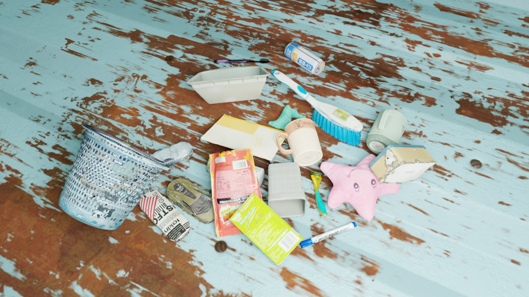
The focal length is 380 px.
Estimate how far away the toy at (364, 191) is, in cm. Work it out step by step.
Endpoints: (330, 190), (399, 190)
Real span ≈ 17.0 cm
Span in pixels = 399 - 330 = 69 px
Distance = focal length · real span / span in pixels = 380 · 17.0 / 69 = 93.6 cm
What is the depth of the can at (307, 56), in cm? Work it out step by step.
Endpoints: (286, 46), (322, 70)
Real span ≈ 14.3 cm
Span in pixels = √((322 - 286)² + (70 - 46)²) = 43 px
Distance = focal length · real span / span in pixels = 380 · 14.3 / 43 = 126.4 cm
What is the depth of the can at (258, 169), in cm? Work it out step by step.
Endpoints: (207, 162), (264, 177)
Real span ≈ 15.5 cm
Span in pixels = √((264 - 207)² + (177 - 162)²) = 59 px
Distance = focal length · real span / span in pixels = 380 · 15.5 / 59 = 99.8 cm
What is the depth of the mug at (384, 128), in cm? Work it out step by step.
Endpoints: (397, 111), (375, 153)
Real span ≈ 12.9 cm
Span in pixels = √((397 - 375)² + (153 - 111)²) = 47 px
Distance = focal length · real span / span in pixels = 380 · 12.9 / 47 = 104.3 cm
